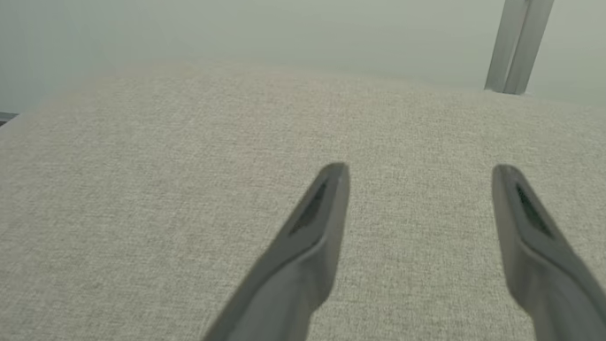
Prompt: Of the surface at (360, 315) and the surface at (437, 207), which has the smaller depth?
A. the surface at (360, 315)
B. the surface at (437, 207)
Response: A.

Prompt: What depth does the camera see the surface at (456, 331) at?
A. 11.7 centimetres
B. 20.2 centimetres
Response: B.

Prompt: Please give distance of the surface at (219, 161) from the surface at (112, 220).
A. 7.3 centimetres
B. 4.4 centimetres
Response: A.

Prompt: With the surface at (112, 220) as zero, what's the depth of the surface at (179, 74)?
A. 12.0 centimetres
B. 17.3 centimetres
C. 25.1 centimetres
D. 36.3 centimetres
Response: B.

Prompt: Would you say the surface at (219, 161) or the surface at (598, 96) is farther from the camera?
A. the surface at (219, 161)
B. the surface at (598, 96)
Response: B.

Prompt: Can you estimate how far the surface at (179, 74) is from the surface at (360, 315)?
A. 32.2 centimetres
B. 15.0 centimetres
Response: A.

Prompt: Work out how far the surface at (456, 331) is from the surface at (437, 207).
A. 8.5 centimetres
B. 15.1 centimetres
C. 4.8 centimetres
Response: A.

